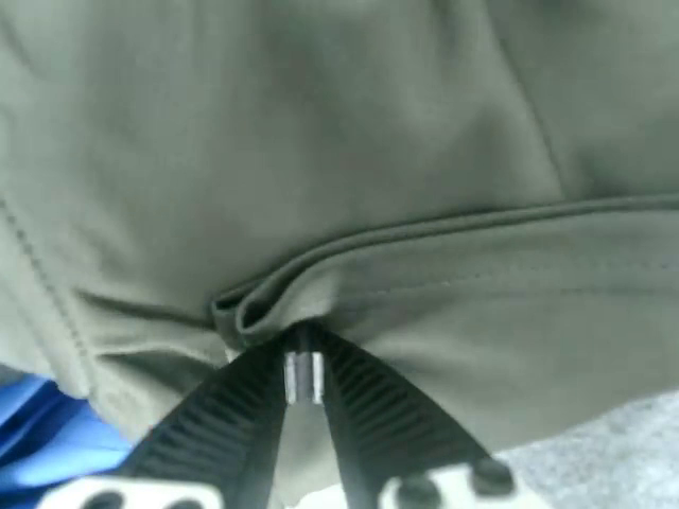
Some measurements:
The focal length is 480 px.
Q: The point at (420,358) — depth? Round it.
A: ~12 cm
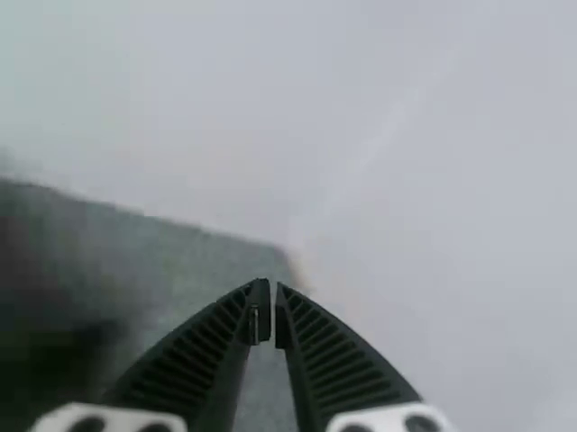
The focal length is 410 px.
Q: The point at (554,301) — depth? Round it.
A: ~44 cm
